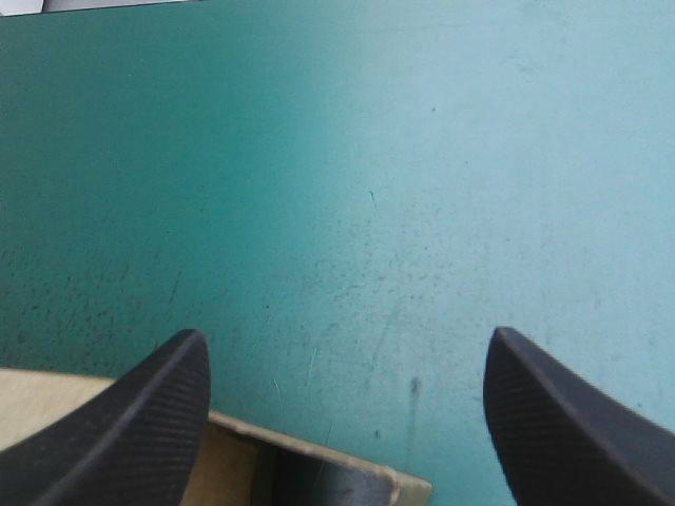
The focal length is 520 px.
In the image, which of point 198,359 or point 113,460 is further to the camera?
point 198,359

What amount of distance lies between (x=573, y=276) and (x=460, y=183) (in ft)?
0.334

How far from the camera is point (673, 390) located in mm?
313

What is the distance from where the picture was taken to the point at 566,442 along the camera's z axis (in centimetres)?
8.3

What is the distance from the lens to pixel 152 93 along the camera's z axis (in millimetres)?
490

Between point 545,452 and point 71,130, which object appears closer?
point 545,452

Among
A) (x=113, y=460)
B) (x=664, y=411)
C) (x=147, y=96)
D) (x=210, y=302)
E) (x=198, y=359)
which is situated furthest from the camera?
(x=147, y=96)

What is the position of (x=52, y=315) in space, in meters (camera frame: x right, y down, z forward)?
(-0.226, 0.069, 0.418)

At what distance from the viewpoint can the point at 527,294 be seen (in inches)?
13.83

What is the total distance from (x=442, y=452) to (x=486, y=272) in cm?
12.1

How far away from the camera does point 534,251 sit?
1.187 feet

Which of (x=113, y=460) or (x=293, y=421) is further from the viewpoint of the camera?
(x=293, y=421)

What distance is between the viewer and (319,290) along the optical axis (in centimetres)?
38.2

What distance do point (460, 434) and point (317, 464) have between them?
3.62 inches

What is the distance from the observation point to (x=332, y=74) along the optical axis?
45.8cm

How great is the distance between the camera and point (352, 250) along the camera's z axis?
389 mm

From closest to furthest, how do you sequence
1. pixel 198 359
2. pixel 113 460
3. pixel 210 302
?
1. pixel 113 460
2. pixel 198 359
3. pixel 210 302

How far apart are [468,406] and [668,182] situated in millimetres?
207

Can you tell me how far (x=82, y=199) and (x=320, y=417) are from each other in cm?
28.1

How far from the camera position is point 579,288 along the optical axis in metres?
0.347

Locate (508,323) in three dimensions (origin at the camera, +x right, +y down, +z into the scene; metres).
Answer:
(0.114, 0.063, 0.347)

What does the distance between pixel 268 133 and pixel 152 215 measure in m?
0.119

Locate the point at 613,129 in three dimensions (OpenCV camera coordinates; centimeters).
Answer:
(20.3, -7.3, 38.6)
